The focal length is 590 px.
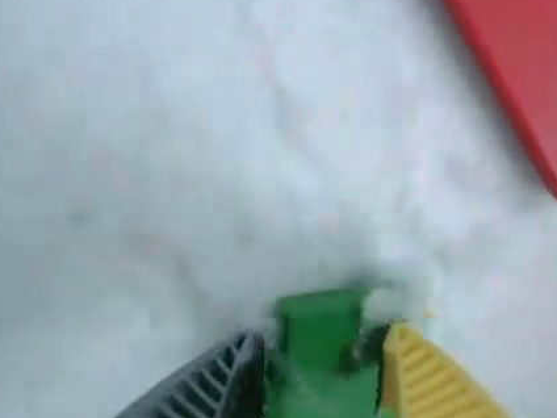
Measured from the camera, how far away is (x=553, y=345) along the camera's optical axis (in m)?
0.139

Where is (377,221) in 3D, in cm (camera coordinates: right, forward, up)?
(2.2, 13.1, -0.3)

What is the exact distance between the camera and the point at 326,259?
0.134 metres

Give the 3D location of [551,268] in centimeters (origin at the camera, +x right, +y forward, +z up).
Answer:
(6.2, 13.3, -1.4)

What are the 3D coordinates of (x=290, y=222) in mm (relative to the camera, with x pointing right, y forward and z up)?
(3, 131, -3)

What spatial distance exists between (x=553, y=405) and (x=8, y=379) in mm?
135

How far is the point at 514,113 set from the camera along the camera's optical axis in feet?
0.382

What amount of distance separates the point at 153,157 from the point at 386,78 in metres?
0.051

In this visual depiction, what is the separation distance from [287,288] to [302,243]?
0.012 meters

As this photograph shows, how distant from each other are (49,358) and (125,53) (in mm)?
75

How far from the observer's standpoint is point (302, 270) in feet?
0.441

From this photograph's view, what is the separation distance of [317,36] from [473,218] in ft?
0.170

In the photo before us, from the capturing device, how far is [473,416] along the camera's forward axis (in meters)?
0.096

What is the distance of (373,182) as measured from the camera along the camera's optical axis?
128mm

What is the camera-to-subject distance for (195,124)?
12.4cm

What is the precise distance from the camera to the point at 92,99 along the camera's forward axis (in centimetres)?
12.3

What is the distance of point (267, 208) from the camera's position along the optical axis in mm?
130

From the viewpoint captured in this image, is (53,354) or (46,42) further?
(53,354)

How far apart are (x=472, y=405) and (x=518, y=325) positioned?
46 millimetres
